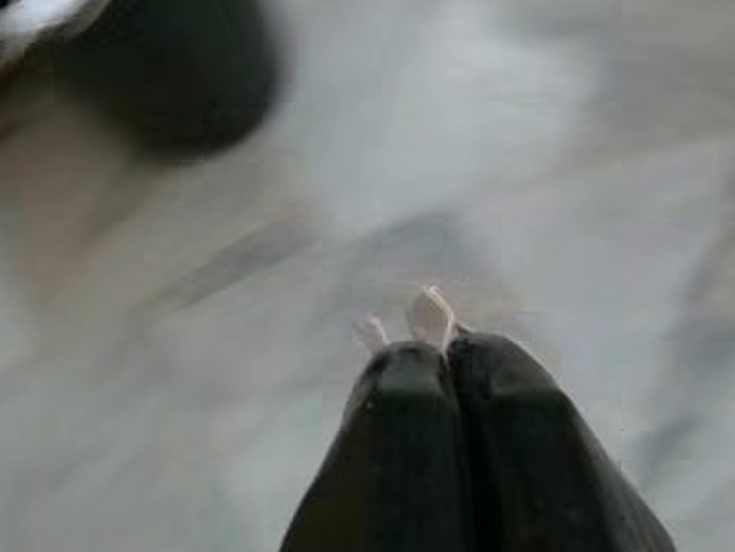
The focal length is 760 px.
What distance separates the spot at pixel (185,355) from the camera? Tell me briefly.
Looks like 82.1 cm.
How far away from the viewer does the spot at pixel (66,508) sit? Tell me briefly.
I'd say 80.1 cm.
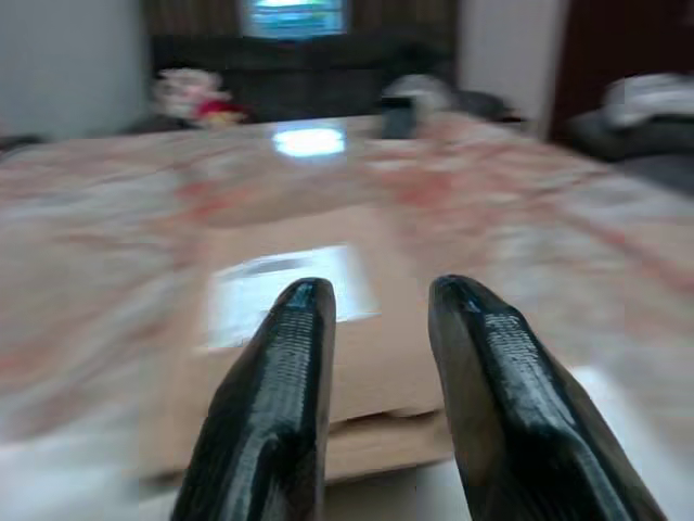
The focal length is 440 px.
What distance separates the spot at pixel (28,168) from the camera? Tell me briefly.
Looks like 82.9 cm.
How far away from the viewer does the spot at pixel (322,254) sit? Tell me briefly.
I'd say 35.9 cm.
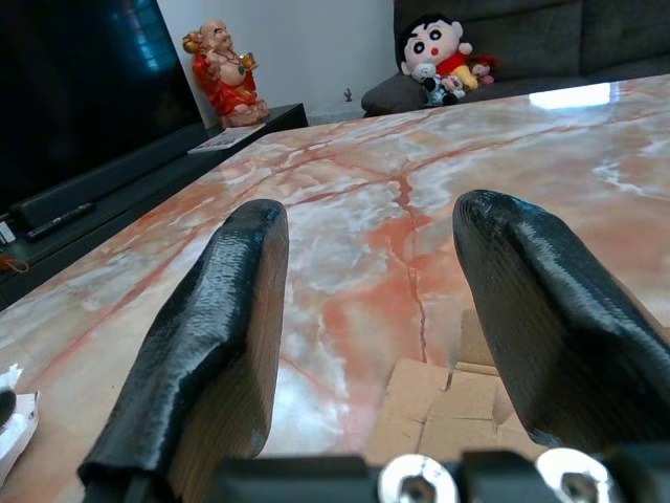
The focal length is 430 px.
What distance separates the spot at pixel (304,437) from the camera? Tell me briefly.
Looks like 21.3 cm.
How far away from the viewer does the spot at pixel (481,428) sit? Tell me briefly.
I'd say 18.2 cm.
